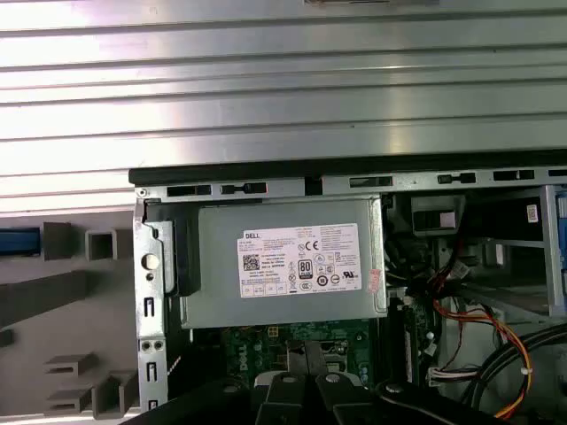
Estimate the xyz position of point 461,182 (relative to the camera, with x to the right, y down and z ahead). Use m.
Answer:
(0.111, -0.021, 0.218)

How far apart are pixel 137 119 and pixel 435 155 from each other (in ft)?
1.020

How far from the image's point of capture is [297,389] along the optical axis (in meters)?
0.104

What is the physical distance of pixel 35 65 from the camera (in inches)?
15.02

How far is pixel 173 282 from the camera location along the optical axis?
0.208 metres

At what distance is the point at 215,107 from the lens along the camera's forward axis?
0.385m

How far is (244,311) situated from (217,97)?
25.6 cm

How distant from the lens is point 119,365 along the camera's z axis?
14.43 inches

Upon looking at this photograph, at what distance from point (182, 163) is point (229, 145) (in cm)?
5.5

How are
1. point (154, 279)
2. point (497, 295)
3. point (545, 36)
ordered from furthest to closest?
point (545, 36)
point (497, 295)
point (154, 279)

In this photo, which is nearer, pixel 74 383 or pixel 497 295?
pixel 497 295

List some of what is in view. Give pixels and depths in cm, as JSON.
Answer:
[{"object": "disk", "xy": [18, 242], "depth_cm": 30.8}]

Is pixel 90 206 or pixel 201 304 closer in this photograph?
pixel 201 304

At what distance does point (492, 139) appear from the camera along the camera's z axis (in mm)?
390

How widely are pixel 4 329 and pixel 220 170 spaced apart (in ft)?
1.078

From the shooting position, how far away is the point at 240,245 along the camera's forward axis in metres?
0.222

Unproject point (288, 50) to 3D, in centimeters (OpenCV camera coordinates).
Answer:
(0.5, -18.5, 38.9)

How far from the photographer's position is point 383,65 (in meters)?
0.391
